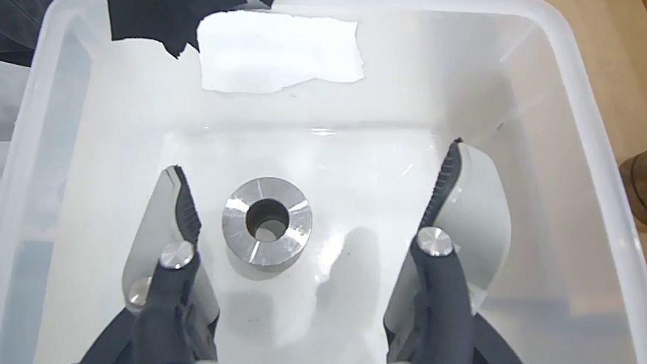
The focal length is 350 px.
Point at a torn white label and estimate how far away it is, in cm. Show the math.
Position in the image: (252, 53)
Edges: (200, 52), (358, 52)
Size in the image = 358 - 200 = 158 px
Actual size ~ 7.1 cm
Depth = focal length * actual size / size in the image = 350 * 7.1 / 158 = 15.7 cm
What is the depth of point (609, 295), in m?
0.105
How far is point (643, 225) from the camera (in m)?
0.210
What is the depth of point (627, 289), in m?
0.101
